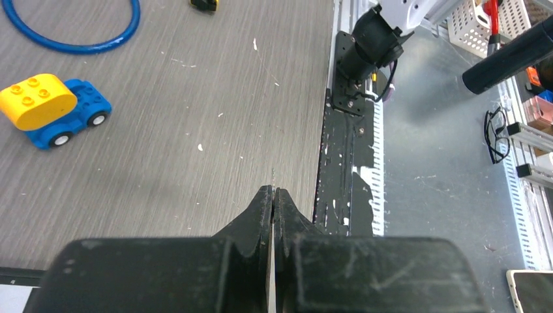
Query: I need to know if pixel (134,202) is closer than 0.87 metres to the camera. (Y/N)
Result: Y
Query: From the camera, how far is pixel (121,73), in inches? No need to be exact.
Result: About 16 inches.
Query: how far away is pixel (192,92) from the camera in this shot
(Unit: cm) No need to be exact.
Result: Roughly 44 centimetres from the viewpoint.
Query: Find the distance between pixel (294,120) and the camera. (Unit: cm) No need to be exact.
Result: About 49 centimetres.
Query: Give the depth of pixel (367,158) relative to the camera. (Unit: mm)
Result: About 513 millimetres.
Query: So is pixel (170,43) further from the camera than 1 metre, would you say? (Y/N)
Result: N
